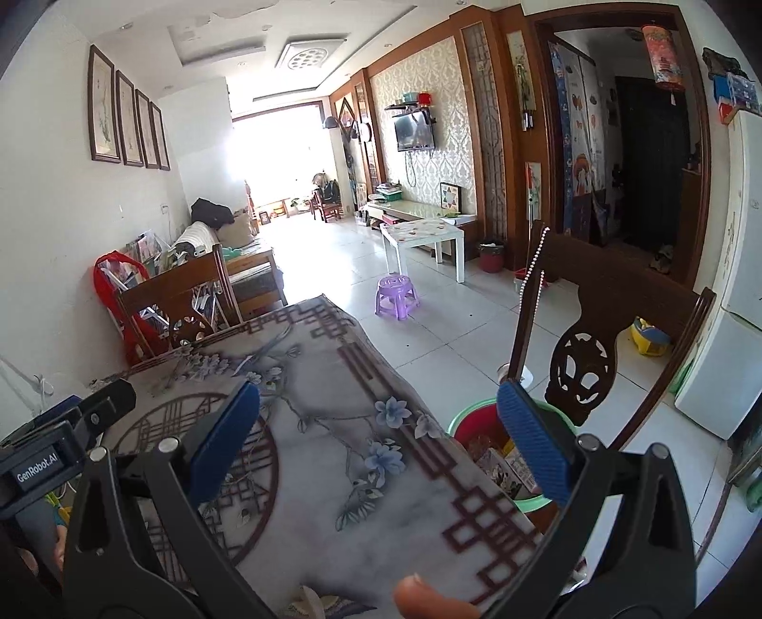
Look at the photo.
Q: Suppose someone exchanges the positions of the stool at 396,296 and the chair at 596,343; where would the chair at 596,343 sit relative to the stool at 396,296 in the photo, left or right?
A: left
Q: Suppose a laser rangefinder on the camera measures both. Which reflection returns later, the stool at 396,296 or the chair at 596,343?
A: the stool
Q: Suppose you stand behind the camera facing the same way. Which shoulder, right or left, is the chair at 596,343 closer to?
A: right
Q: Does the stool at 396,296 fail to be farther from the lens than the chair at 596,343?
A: no
